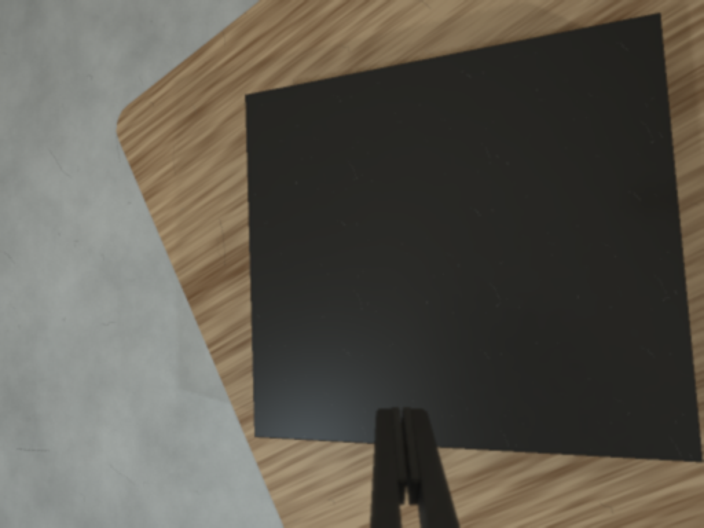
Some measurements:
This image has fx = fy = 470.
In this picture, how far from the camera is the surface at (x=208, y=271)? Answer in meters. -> 0.301 m
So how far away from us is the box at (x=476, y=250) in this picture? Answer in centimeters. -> 21.6 cm
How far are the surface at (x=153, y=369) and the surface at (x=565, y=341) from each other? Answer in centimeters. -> 25.1 cm
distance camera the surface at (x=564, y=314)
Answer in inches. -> 8.0 in
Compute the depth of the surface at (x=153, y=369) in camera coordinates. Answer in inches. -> 12.3 in
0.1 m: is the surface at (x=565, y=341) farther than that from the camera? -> yep
